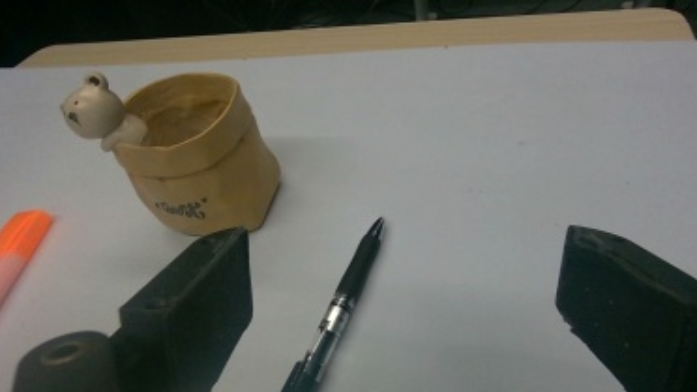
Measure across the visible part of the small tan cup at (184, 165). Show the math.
Actual size ≈ 7.5 cm
Edge pixels: (135, 190), (257, 129)
Size in the image = √((257 - 135)² + (190 - 129)²) = 136 px
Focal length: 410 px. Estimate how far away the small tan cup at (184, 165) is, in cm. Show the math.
Distance = focal length × actual size / size in the image = 410 × 7.5 / 136 = 22.6 cm
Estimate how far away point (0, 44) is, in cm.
121.0
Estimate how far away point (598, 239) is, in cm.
8.5
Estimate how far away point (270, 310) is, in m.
0.215
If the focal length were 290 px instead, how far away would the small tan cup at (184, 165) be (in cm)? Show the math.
Distance = focal length × actual size / size in the image = 290 × 7.5 / 136 = 16.0 cm
